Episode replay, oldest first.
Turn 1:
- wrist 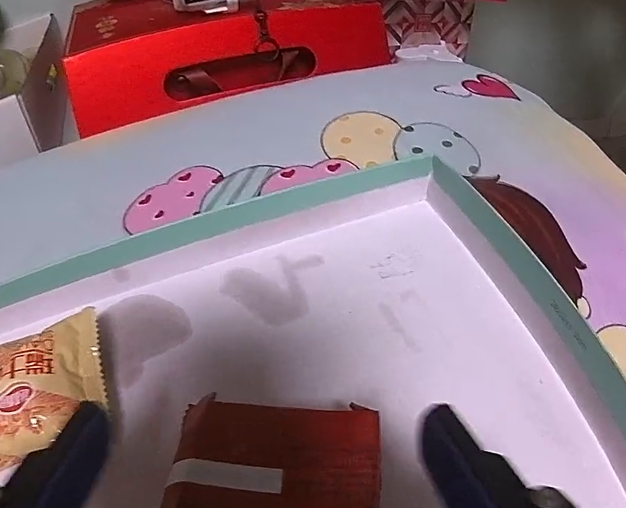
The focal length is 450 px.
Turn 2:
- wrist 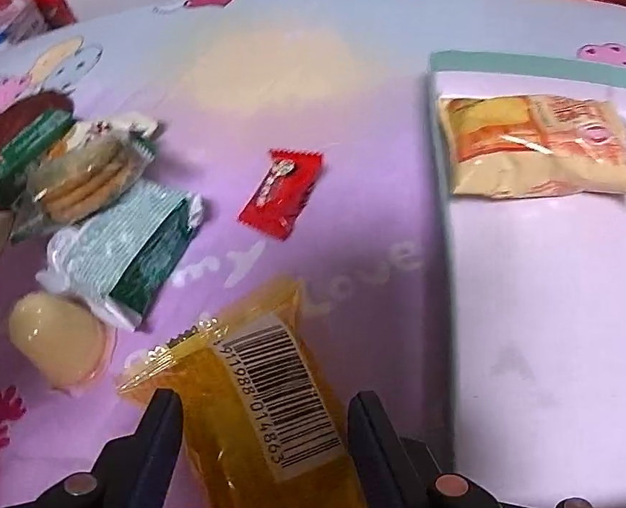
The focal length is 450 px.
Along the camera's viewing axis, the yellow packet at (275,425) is 4 in out.
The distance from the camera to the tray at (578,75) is 8 in.
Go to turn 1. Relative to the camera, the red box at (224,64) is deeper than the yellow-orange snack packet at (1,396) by 10 in.
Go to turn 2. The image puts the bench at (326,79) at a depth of 10 in.
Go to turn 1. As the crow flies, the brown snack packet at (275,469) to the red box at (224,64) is 15 in.
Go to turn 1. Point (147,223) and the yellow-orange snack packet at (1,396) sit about 5 in from each other.
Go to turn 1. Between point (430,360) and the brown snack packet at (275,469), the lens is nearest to the brown snack packet at (275,469).
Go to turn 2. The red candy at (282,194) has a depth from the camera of 8 in.
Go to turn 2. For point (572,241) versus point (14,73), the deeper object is point (14,73).
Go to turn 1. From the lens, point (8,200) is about 10 in away.
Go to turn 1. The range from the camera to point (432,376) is 7 in.
